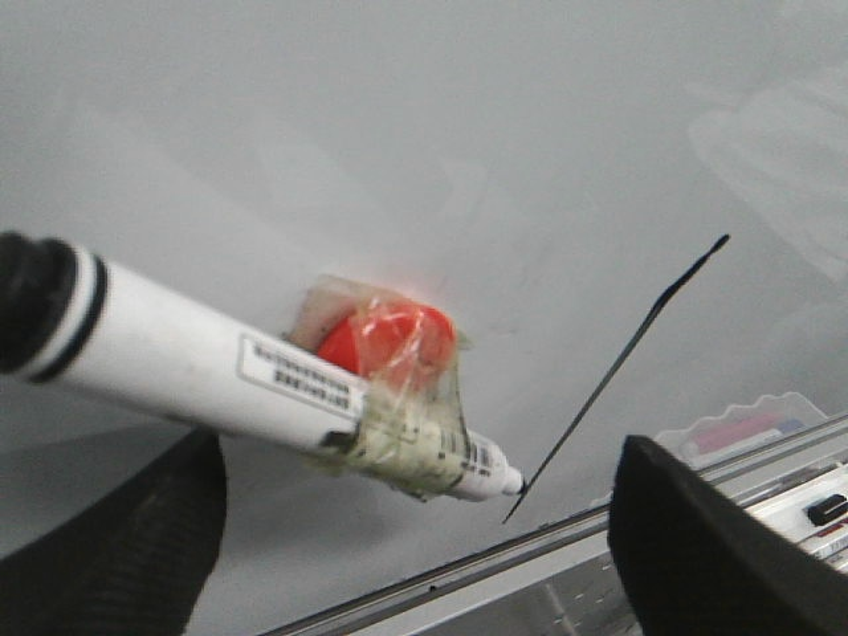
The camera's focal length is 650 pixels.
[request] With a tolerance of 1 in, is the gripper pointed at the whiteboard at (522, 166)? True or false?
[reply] False
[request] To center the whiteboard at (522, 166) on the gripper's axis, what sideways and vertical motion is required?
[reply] 0.7 in to the right, then 2.0 in up
